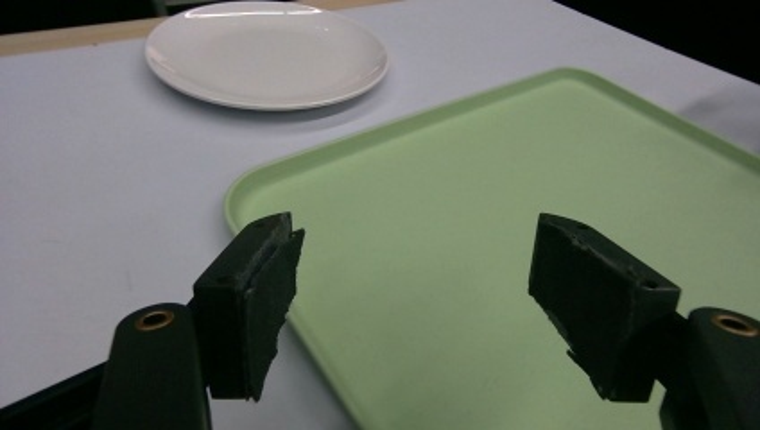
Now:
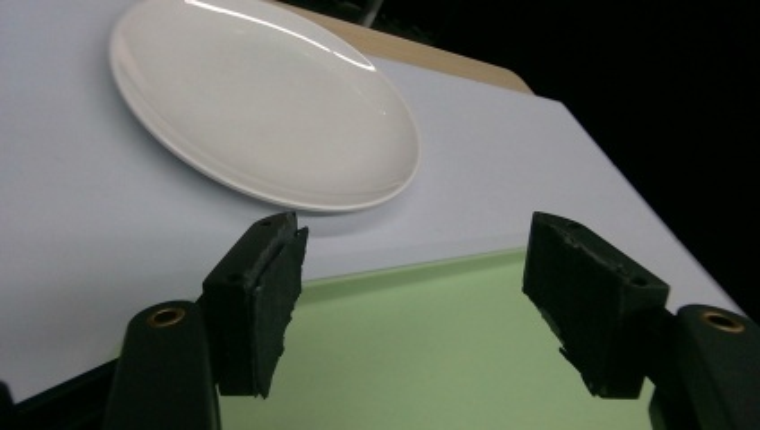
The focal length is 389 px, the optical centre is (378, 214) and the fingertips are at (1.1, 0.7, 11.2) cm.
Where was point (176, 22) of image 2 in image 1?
[187, 29]
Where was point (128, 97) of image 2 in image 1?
[164, 77]
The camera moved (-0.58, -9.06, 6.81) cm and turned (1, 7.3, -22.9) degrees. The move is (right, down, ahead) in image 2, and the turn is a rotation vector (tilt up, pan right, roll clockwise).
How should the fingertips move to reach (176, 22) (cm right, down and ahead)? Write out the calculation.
Match in image 1: (187, 29)
Lens distortion: small
Corrected for the turn = (187, 29) rotated by (-1, -7.3, 22.9) degrees = (218, -46)
Disparity in y = -46 - 22 = -68 px
Pixels from centre = -46 - 214 = -260 px
Depth = (focal length · move down - pixels from centre · move ahead) / disparity = (389 · (-9.06) - (-260) · 6.81) / (-68) = (-3524.34 - (-1770.6)) / (-68) = -1753.74 / (-68) = 25.8 cm
Right of the camera ≈ -13.6 cm
Down from the camera ≈ -12.8 cm
From the fingertips = (right, down, depth) - fingertips = (-13.6, -12.8, 25.8) - (1.1, 0.7, 11.2) = (-14.7, -13.5, 14.6) cm
If I closed now, would that point be between the fingertips? no
